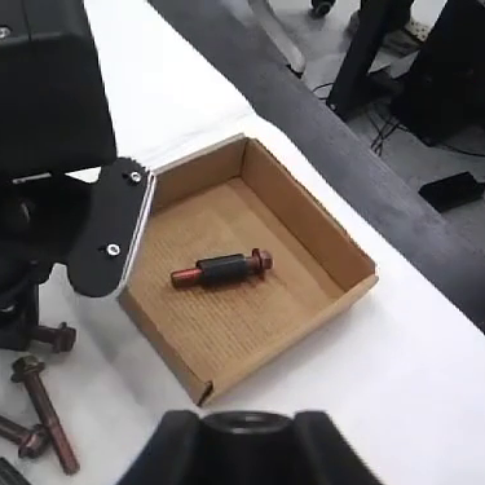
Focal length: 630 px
Looking at the cardboard box located at column 309, row 220, how wide is it? A rough figure will do. Use a full sentence. The estimated width of the cardboard box located at column 309, row 220 is 162 mm.
How far from the camera would you say the cardboard box located at column 309, row 220 is? A rough figure will do. Use a full sentence. The cardboard box located at column 309, row 220 lies at roughly 476 mm from the camera.
